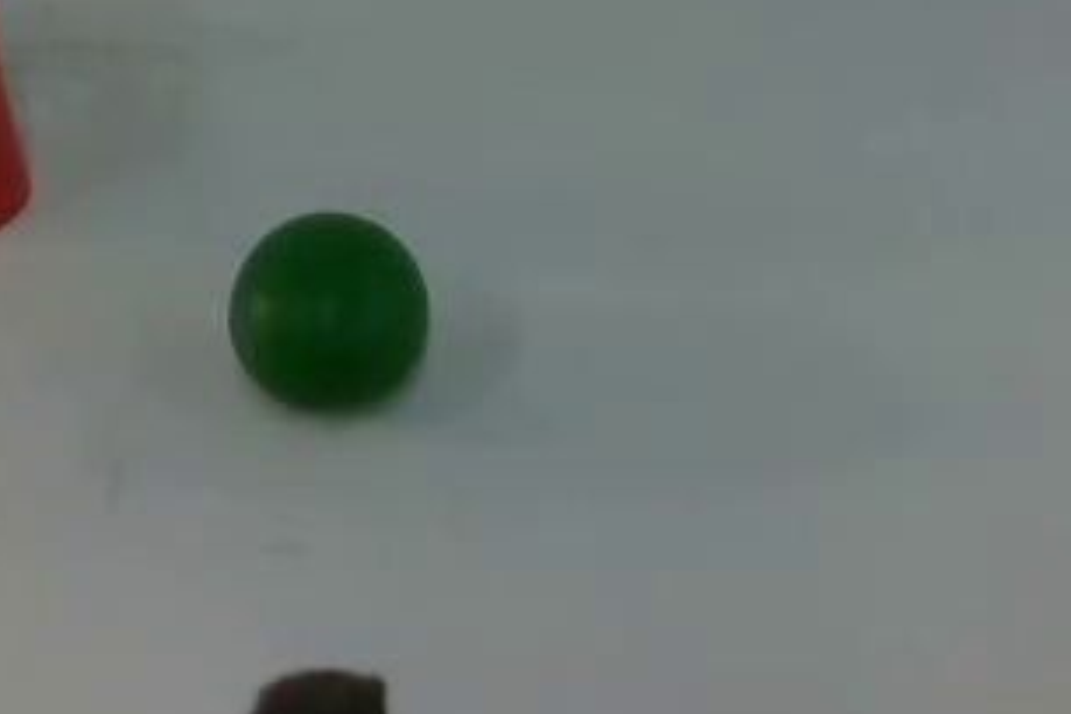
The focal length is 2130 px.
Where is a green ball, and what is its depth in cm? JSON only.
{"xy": [330, 299], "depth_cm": 44.8}
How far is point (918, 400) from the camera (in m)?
0.474
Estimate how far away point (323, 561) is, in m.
0.447
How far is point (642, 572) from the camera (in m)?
0.445
